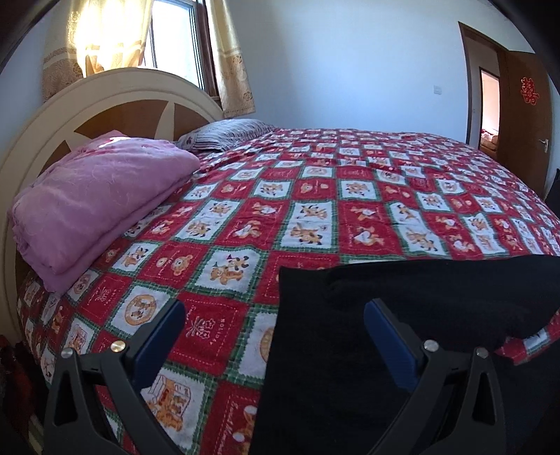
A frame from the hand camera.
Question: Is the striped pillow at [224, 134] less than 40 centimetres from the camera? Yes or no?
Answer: No

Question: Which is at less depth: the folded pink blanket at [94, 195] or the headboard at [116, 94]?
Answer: The folded pink blanket

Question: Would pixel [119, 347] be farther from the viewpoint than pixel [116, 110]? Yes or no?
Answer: No

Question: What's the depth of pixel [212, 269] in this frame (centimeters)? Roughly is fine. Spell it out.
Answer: Twenty-eight centimetres

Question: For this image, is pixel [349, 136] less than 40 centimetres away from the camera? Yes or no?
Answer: No

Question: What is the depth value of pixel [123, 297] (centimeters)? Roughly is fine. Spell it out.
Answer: Twenty-five centimetres

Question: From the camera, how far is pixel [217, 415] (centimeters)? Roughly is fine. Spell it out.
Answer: Thirteen centimetres

